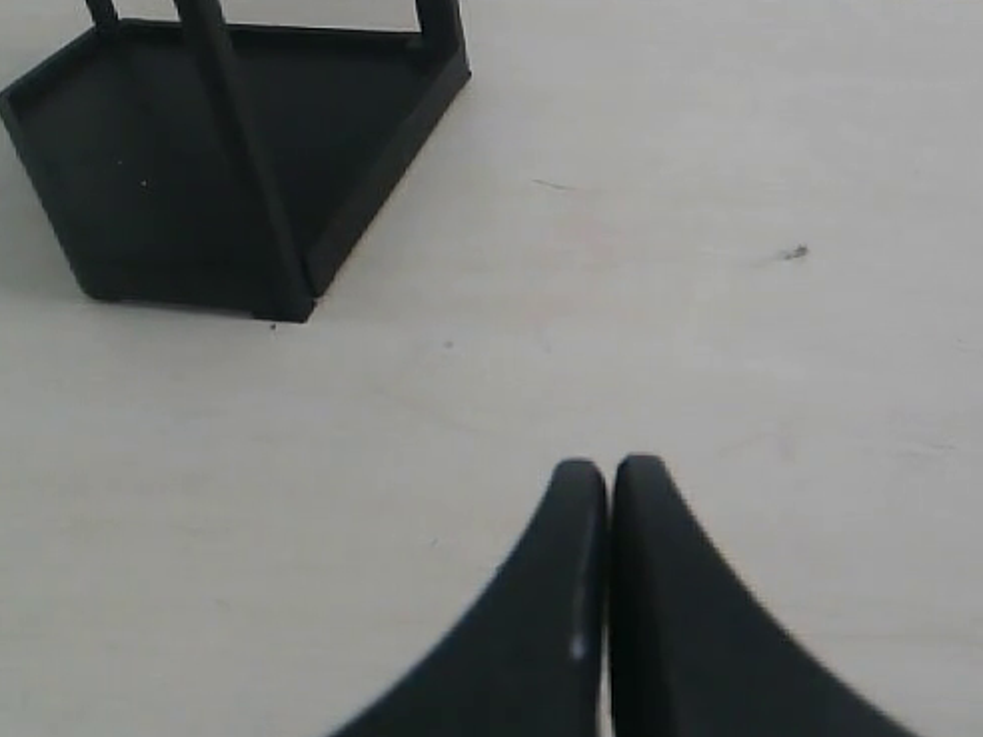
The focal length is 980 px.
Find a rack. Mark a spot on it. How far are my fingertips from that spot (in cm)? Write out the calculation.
Where the fingertips would meet: pixel (609, 528), depth ≈ 12.0 cm
Rack: pixel (198, 182), depth ≈ 47.4 cm
Forward = object depth - fingertip depth = 47.4 - 12.0 = 35.4 cm
Right of the fingertips ≈ -19.8 cm
Down from the fingertips ≈ -7.2 cm
Straight-line distance = √(forward² + right² + down²) = √(35.4² + (-19.8)² + (-7.2)²) = 41.2 cm
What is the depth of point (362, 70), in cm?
56.1
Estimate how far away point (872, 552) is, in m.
0.308
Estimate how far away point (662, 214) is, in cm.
46.3
